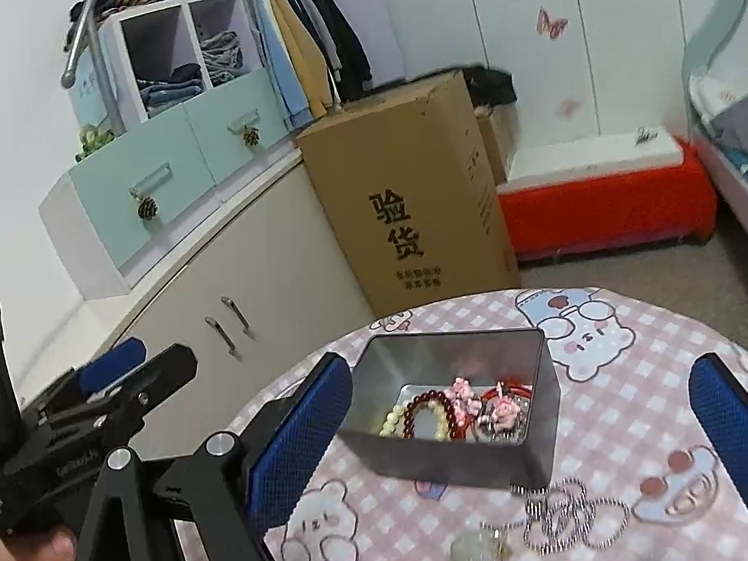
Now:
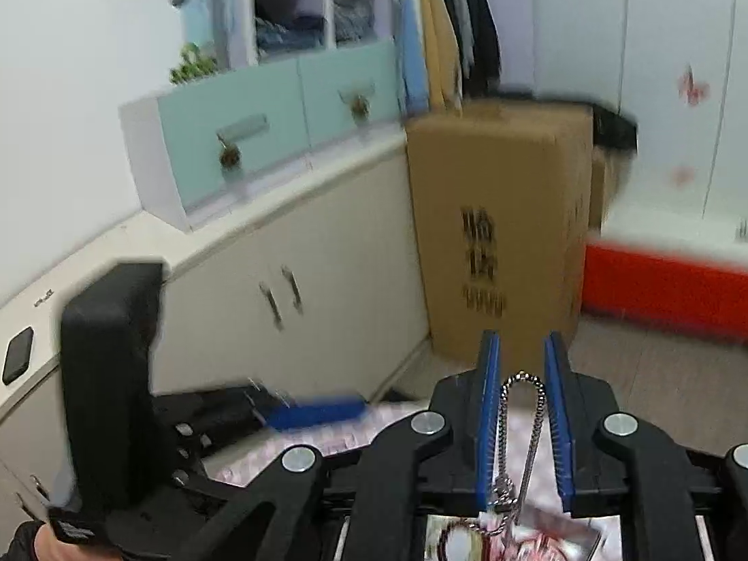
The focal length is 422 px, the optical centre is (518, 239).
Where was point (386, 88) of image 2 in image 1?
[269, 113]
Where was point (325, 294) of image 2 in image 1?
[270, 315]
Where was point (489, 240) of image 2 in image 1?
[404, 217]
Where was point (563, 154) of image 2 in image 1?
[442, 109]
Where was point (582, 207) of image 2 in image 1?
[479, 158]
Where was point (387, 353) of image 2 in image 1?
hidden
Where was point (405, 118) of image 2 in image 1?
[293, 133]
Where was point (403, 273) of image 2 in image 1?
[338, 279]
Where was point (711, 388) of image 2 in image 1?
[667, 287]
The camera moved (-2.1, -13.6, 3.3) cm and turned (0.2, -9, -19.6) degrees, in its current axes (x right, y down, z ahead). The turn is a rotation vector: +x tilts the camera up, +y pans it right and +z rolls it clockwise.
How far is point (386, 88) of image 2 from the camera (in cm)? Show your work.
In image 1: (269, 113)
Lens distortion: too large to triangulate
Estimated depth: about 113.2 cm
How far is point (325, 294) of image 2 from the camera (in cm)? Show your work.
In image 1: (270, 315)
Lens distortion: too large to triangulate
Estimated depth: about 95.5 cm
